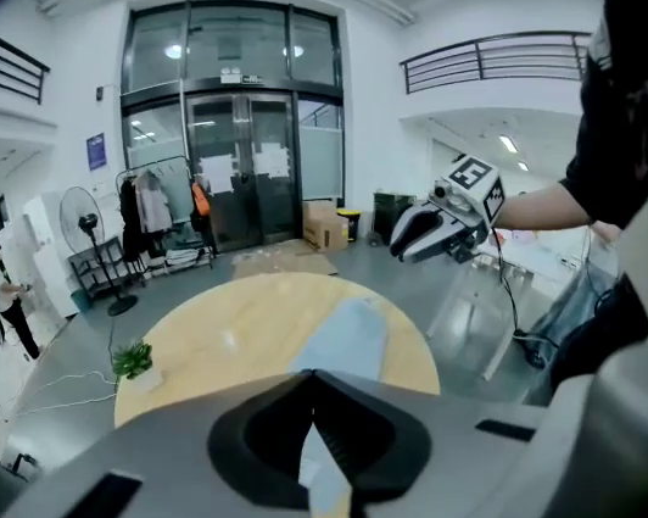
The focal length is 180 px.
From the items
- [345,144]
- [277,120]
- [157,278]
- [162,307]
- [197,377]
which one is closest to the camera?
[197,377]

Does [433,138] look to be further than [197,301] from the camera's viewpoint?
Yes

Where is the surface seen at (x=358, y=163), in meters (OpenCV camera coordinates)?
(0.637, -1.724, 3.181)

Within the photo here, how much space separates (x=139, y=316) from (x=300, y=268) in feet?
6.316

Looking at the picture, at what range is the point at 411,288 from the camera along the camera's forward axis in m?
1.875

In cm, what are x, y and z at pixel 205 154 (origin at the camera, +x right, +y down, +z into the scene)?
(-169.3, -158.9, 223.5)

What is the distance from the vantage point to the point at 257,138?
99.53 inches

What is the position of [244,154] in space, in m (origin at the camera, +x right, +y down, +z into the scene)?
(-1.186, -1.639, 2.516)

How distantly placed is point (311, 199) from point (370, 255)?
1534 millimetres

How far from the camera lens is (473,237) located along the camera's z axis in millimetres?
235

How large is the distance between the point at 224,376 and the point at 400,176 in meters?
4.335

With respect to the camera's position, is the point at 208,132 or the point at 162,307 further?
the point at 208,132

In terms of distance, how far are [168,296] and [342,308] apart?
7.313 ft

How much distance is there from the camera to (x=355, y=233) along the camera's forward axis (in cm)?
328.1

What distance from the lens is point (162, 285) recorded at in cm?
187.1

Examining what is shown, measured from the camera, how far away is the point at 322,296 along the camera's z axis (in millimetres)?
464

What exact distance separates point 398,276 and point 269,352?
2.080m

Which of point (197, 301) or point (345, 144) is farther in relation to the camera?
point (345, 144)

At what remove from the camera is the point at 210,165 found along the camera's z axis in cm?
232.5

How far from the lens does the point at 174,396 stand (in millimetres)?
185

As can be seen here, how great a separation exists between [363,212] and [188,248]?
305.3 centimetres

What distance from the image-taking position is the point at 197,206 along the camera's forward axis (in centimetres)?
204.2

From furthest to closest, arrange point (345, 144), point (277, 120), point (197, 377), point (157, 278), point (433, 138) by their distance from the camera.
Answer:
point (433, 138), point (345, 144), point (277, 120), point (157, 278), point (197, 377)
